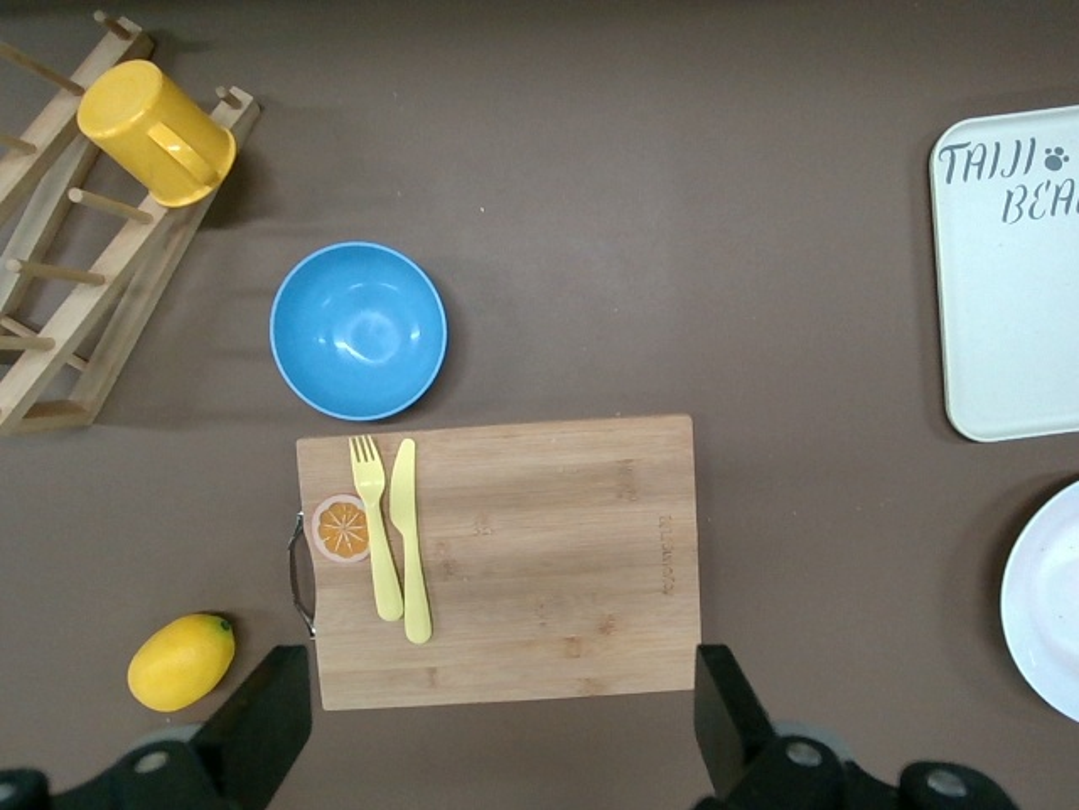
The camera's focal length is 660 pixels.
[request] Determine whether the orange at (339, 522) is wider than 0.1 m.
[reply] no
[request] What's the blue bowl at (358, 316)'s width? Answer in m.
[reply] 0.133 m, roughly.
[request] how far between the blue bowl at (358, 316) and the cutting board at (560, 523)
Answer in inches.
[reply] I'd say 9.4 in.
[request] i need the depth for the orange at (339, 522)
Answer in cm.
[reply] That's 54.4 cm.
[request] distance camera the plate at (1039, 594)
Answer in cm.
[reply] It's roughly 55.1 cm from the lens.
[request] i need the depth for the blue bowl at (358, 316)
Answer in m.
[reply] Approximately 0.532 m.
